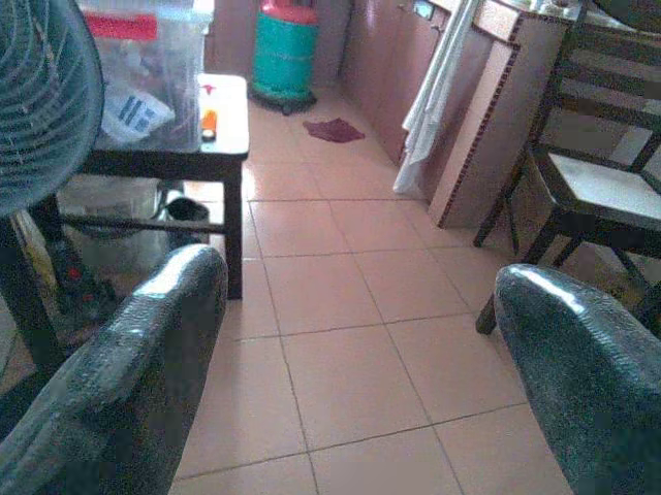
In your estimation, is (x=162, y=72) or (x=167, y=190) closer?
(x=162, y=72)

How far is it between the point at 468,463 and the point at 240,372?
1.661ft

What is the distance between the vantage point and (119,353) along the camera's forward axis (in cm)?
6.1

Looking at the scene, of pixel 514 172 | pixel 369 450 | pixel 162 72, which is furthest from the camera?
pixel 514 172

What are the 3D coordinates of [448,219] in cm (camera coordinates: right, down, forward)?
(39.6, -9.4, 145.9)

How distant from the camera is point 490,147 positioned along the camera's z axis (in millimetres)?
1301

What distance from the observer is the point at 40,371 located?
64.1cm

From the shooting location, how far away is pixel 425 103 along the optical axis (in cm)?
137.6

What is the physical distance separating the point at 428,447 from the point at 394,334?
27.7 centimetres

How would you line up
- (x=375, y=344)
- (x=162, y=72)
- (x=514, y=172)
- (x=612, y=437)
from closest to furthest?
1. (x=612, y=437)
2. (x=162, y=72)
3. (x=375, y=344)
4. (x=514, y=172)

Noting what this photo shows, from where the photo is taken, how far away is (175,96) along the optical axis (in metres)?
0.682

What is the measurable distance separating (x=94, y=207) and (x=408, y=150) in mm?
1014

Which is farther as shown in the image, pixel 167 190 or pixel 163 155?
pixel 167 190

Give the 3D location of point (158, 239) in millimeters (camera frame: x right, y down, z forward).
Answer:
(-421, -15, 1003)

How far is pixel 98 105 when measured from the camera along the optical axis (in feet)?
1.167

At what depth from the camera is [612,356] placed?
63mm

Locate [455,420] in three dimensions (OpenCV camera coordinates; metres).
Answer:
(0.264, 0.380, 0.912)

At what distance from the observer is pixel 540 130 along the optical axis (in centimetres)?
115.0

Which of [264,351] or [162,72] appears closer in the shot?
[162,72]

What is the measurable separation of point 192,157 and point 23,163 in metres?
0.422

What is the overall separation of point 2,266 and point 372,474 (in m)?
0.696

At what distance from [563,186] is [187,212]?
91.0 cm

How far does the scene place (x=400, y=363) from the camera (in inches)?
39.11
